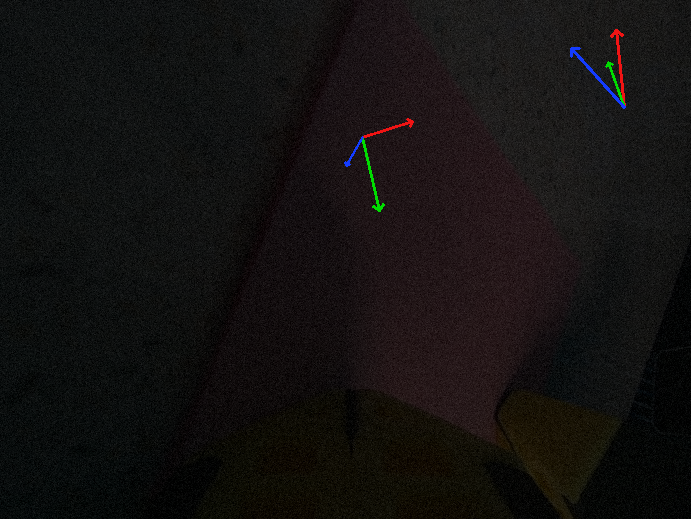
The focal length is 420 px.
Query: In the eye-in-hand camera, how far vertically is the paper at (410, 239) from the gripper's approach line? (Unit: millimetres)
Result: up 32 mm
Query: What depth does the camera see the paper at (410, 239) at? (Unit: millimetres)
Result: 99 mm
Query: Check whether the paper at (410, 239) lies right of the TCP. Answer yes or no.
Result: yes
